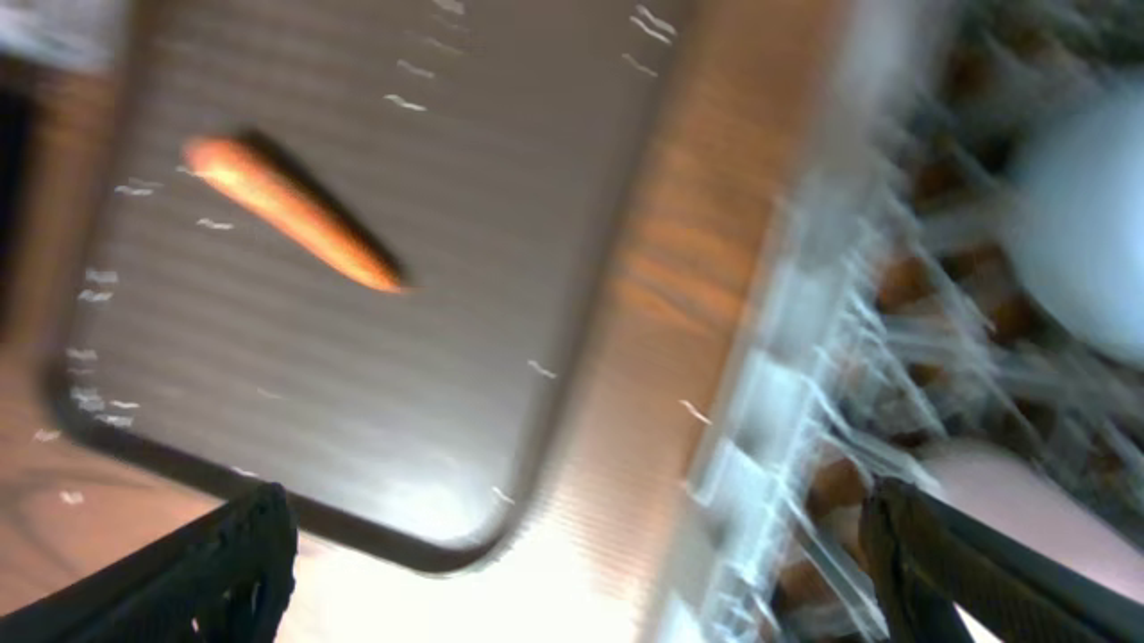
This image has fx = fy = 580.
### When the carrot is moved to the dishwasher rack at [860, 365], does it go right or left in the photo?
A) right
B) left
A

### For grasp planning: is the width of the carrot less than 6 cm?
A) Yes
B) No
A

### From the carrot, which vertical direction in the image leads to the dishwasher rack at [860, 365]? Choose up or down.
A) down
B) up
A

